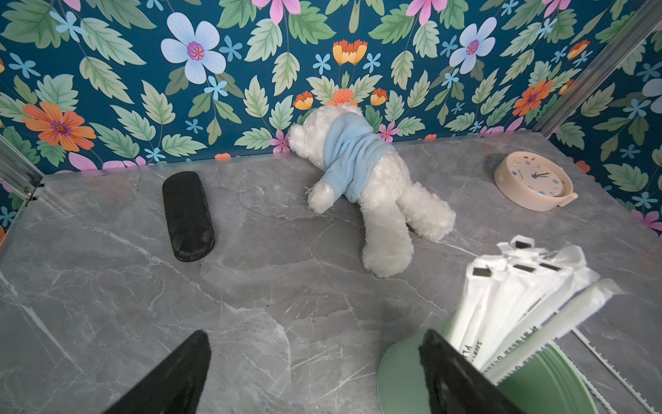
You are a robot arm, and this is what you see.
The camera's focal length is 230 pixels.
depth order the pinkish clock near <532, 182> vs point <156, 274> - farther = The pinkish clock near <532, 182>
depth offset point <113, 270> relative to point <437, 334> = 9.2 inches
camera-to-black case near <187, 215> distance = 13.7 inches
lens-to-point <275, 279> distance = 13.6 inches
point <136, 356> depth estimate = 10.6 inches
